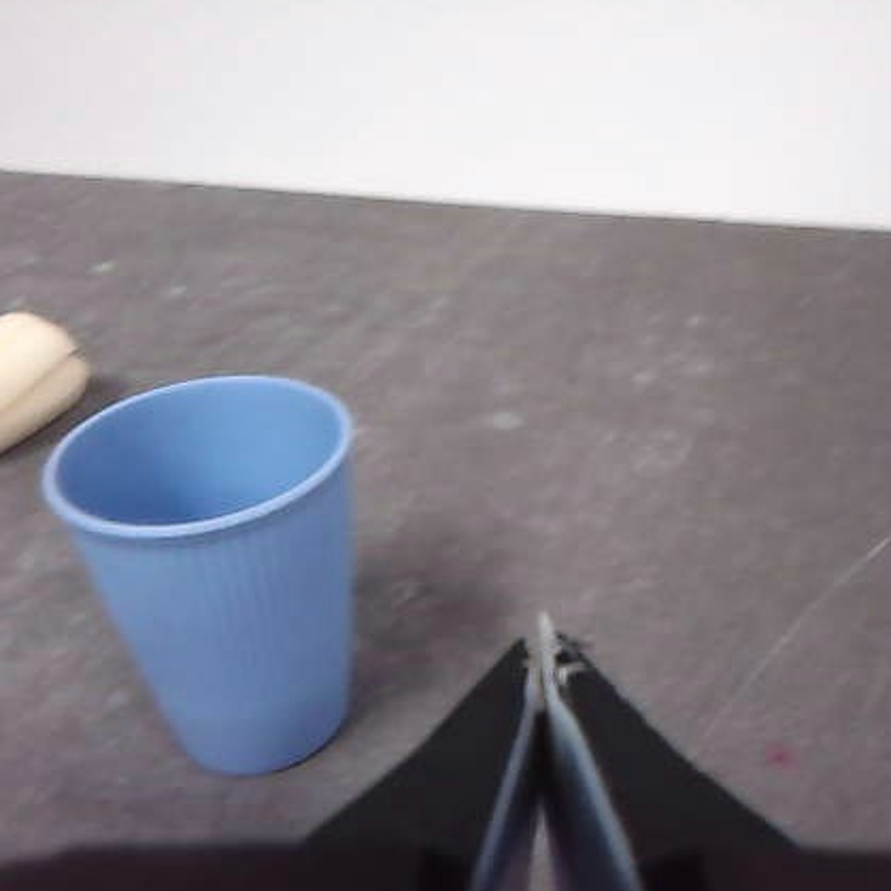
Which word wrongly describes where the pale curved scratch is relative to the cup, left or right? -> Left
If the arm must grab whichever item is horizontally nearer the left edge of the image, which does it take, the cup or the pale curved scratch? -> The cup
